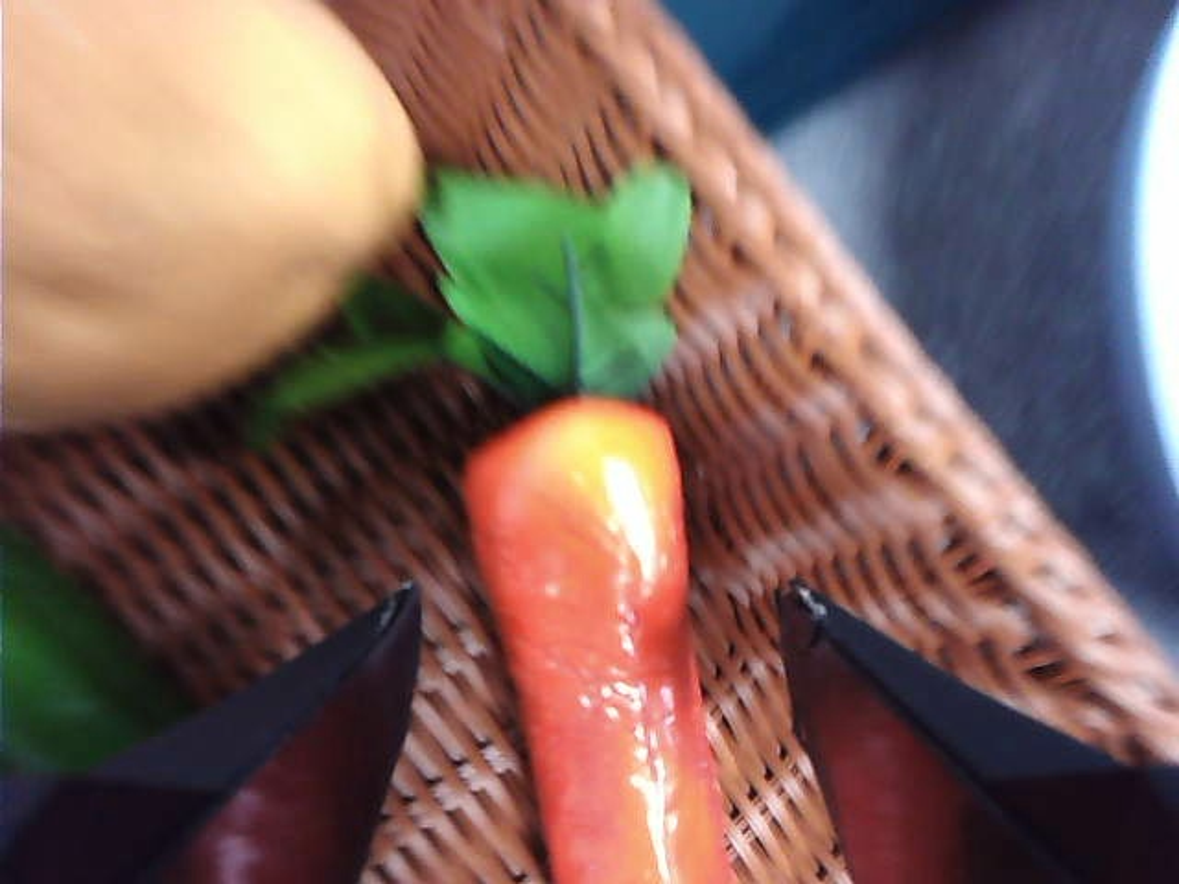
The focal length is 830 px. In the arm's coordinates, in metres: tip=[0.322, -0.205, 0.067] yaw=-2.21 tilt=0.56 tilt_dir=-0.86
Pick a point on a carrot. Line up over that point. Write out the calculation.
Carrot: at (590, 628)
Going straight down, the gripper lands at: (575, 632)
Offset right in the image ~ -0.005 m
Offset up in the image ~ 0.003 m
Image right, in the arm's axes = (cos(yaw), sin(yaw)) = (cos(-2.21), sin(-2.21)) = (-0.597, -0.803)
Image up, in the arm's axes = (-sin(yaw), cos(yaw)) = (0.803, -0.597)
Move = offset right * image right + offset up * image up = -0.005 * (-0.597, -0.803) + 0.003 * (0.803, -0.597) = (0.005, 0.002) m
Target = tip + move = (0.322, -0.205) + (0.005, 0.002) = (0.327, -0.203) m
Distance to move = sqrt(0.005**2 + 0.002**2) = 0.005 m
Lined up to begin with (within 0.02 m)? 0.005 < 0.02, so yes
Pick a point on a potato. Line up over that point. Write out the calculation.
Potato: at (186, 186)
Going straight down, the gripper lands at: (575, 632)
Offset right in the image ~ -0.061 m
Offset up in the image ~ 0.063 m
Image right, in the arm's axes = (cos(yaw), sin(yaw)) = (cos(-2.21), sin(-2.21)) = (-0.597, -0.803)
Image up, in the arm's axes = (-sin(yaw), cos(yaw)) = (0.803, -0.597)
Move = offset right * image right + offset up * image up = -0.061 * (-0.597, -0.803) + 0.063 * (0.803, -0.597) = (0.087, 0.011) m
Target = tip + move = (0.322, -0.205) + (0.087, 0.011) = (0.409, -0.194) m
Distance to move = sqrt(0.087**2 + 0.011**2) = 0.088 m
Lined up to begin with (within 0.02 m)? 0.088 >= 0.02, so no
